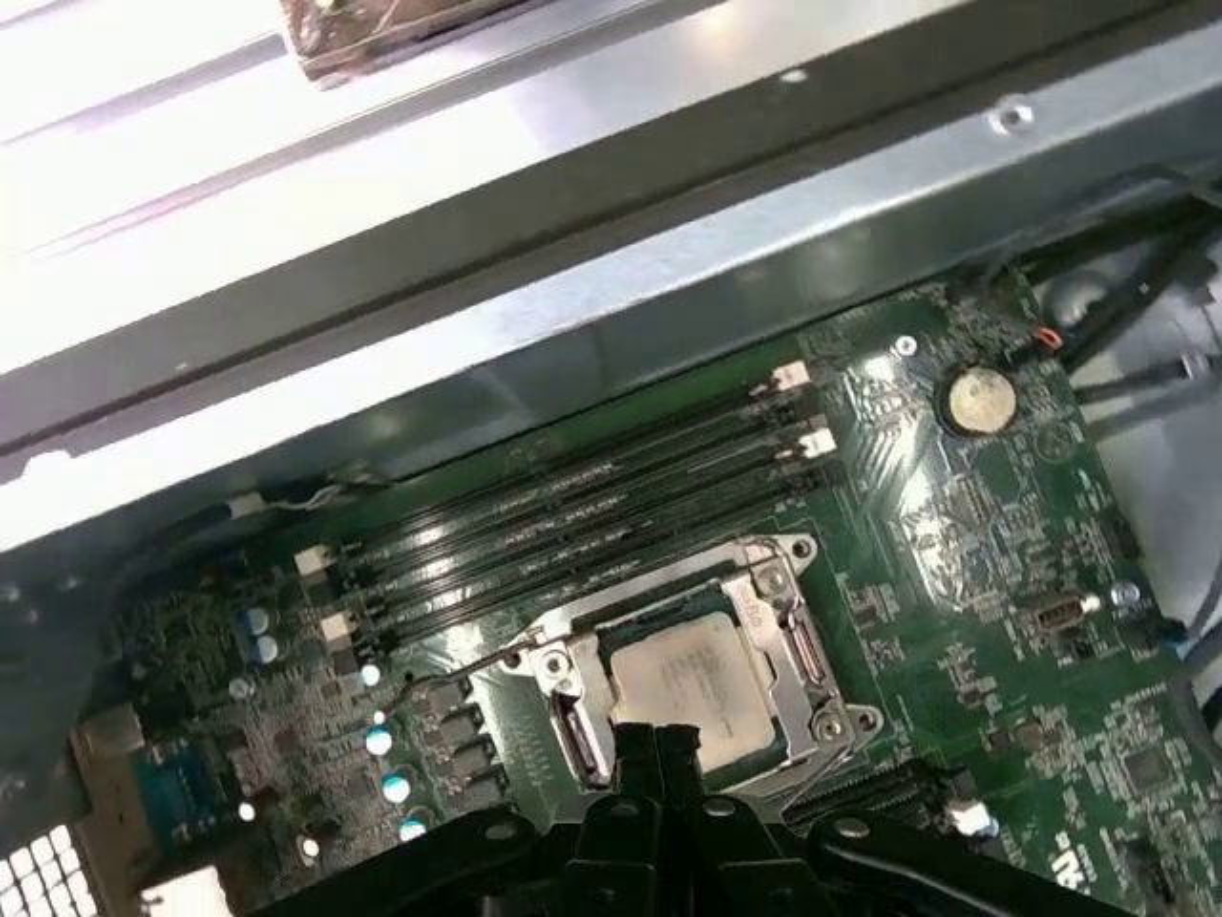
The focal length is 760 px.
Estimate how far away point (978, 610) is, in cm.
23.0
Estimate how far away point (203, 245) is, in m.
0.259
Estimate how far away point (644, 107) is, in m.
0.260
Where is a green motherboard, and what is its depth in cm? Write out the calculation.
Location: (333, 698)
Edges: (146, 596), (1150, 596)
Size in the image = 1150 - 146 = 1004 px
True size ≈ 30.9 cm
Distance = focal length × true size / size in the image = 760 × 30.9 / 1004 = 23.4 cm
